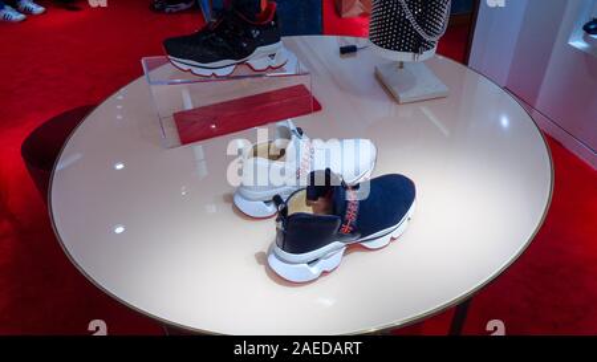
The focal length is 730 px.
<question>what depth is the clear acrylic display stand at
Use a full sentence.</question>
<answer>By my estimate, the clear acrylic display stand is 1.49 meters from the camera.</answer>
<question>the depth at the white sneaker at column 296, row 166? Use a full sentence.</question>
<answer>From the viewpoint of this photo, the white sneaker at column 296, row 166 is 1.22 meters away.</answer>
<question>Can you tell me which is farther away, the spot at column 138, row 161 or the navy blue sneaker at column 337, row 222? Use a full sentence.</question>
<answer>From the camera's viewpoint, the farther of the spot at column 138, row 161 and the navy blue sneaker at column 337, row 222 is the spot at column 138, row 161.</answer>
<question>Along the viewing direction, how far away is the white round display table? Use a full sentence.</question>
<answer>The depth of the white round display table is 1.16 meters.</answer>
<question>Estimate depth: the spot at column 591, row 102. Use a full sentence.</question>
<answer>The distance between the lens and the spot at column 591, row 102 is 2.01 meters.</answer>
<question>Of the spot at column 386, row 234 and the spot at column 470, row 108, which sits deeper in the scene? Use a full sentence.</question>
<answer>Of the spot at column 386, row 234 and the spot at column 470, row 108, the one sitting further away is the spot at column 470, row 108.</answer>
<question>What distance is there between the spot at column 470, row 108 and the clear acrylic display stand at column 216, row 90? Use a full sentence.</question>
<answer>The real-world distance between the spot at column 470, row 108 and the clear acrylic display stand at column 216, row 90 is approximately 0.51 meters.</answer>
